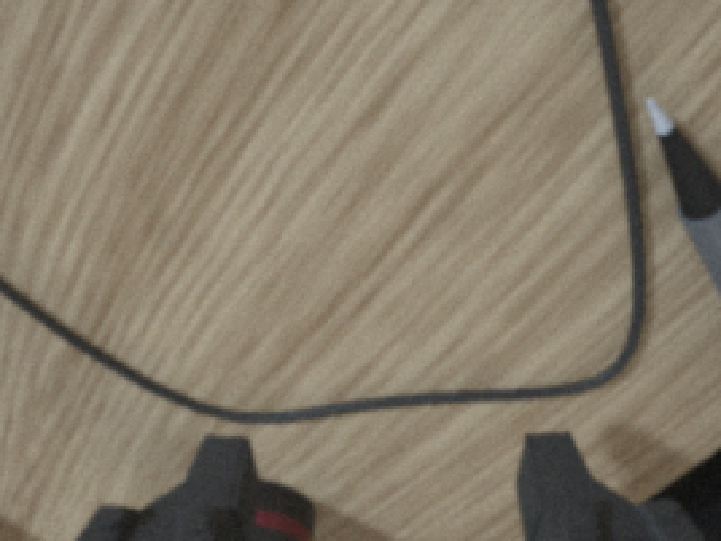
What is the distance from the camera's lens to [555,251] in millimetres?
190

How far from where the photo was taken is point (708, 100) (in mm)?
158

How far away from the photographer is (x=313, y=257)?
7.68 inches

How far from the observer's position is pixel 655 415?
0.233 metres

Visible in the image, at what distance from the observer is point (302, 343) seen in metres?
0.216

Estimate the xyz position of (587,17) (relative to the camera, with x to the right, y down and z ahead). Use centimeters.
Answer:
(5.5, -6.2, 14.8)

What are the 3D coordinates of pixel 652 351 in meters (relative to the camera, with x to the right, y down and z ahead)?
(0.100, 0.028, 0.213)

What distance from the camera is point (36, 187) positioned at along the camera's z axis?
0.603 feet

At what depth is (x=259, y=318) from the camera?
0.691 feet

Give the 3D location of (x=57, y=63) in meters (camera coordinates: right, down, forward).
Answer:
(-0.081, -0.055, 0.160)

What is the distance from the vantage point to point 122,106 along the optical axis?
6.60 inches

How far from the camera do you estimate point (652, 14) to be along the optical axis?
0.146 metres
